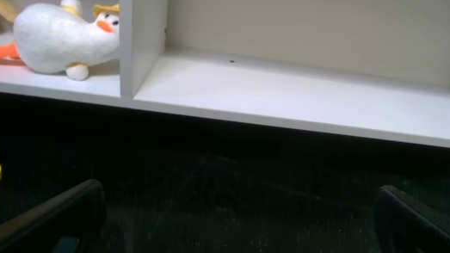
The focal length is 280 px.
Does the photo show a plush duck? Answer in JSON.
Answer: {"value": true}
